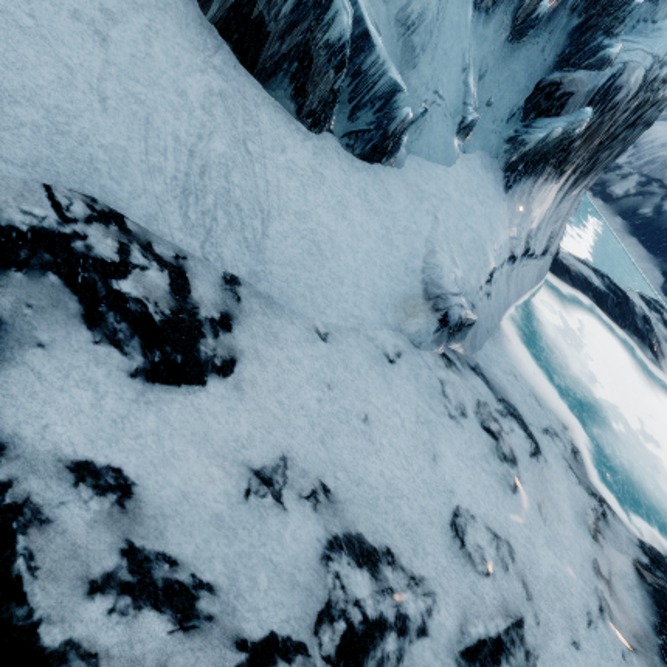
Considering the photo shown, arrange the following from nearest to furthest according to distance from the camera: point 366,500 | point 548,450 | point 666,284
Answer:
point 366,500
point 548,450
point 666,284

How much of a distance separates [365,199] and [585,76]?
22.2 ft

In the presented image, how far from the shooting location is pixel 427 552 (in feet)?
17.2

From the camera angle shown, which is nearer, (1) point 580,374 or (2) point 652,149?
(1) point 580,374

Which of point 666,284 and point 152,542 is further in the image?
point 666,284

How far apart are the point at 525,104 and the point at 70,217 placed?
10.2m

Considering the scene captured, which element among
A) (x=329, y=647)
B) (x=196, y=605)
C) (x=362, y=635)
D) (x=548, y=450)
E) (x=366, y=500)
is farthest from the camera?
(x=548, y=450)

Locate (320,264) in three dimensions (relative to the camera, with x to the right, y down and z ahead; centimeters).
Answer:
(-19, -88, 670)

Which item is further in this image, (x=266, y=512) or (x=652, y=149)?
(x=652, y=149)

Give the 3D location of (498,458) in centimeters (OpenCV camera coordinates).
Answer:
(248, 191, 735)

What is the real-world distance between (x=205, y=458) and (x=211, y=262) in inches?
90.7

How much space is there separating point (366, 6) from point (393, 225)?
295 centimetres

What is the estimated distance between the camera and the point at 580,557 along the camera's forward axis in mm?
7470

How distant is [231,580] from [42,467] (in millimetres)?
1548

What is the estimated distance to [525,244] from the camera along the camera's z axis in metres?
13.0

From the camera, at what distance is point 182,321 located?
4.65 meters

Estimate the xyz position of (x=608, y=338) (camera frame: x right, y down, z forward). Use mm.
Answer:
(10242, 304, 18726)

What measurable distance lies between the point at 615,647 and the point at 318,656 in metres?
5.38

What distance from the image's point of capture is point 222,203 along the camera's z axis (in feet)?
19.0

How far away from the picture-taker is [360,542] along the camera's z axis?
4649 mm

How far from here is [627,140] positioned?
45.0 feet

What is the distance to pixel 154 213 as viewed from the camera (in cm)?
513

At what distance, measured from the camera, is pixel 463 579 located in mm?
5314
